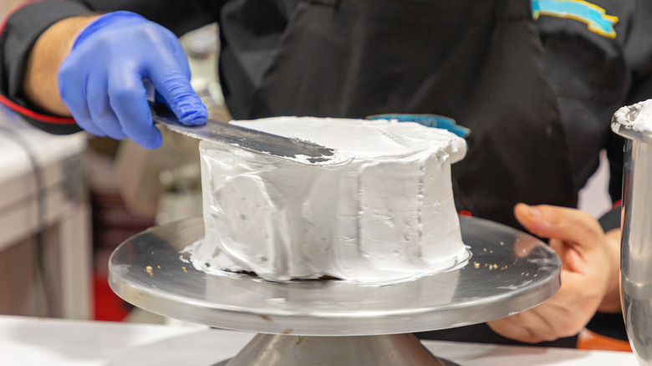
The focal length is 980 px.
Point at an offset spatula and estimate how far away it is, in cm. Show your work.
Location: (252, 139)
Edges: (151, 114), (348, 161)
Apparent size = sqrt((348 - 151)^2 + (161 - 114)^2) = 203 px
Actual size: about 13.2 cm
Depth = focal length * actual size / apparent size = 980 * 13.2 / 203 = 63.7 cm
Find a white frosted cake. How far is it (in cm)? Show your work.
Location: (333, 205)
Edges: (205, 212), (450, 197)
Apparent size = sqrt((450 - 205)^2 + (212 - 197)^2) = 245 px
Actual size: about 16.3 cm
Depth = focal length * actual size / apparent size = 980 * 16.3 / 245 = 65.2 cm
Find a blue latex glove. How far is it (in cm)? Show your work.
Location: (123, 78)
Edges: (68, 55), (206, 112)
Apparent size = sqrt((206 - 68)^2 + (112 - 55)^2) = 149 px
Actual size: about 11.3 cm
Depth = focal length * actual size / apparent size = 980 * 11.3 / 149 = 74.3 cm
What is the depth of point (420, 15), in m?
0.83
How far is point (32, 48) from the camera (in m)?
0.84
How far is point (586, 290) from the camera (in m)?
0.75
